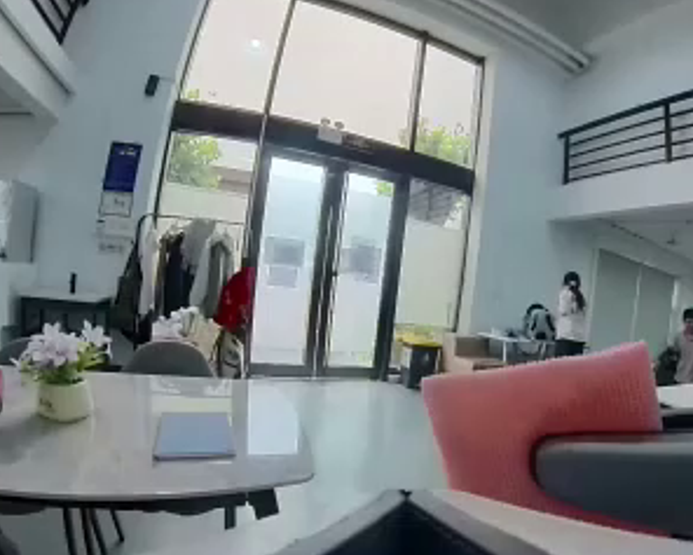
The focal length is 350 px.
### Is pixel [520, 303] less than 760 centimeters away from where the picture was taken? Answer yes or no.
yes

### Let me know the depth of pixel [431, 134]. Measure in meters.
4.272

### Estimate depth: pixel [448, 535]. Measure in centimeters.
7.3

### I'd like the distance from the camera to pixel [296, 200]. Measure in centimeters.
389.8

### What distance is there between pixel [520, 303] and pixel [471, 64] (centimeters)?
339.7

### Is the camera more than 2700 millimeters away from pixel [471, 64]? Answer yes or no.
yes

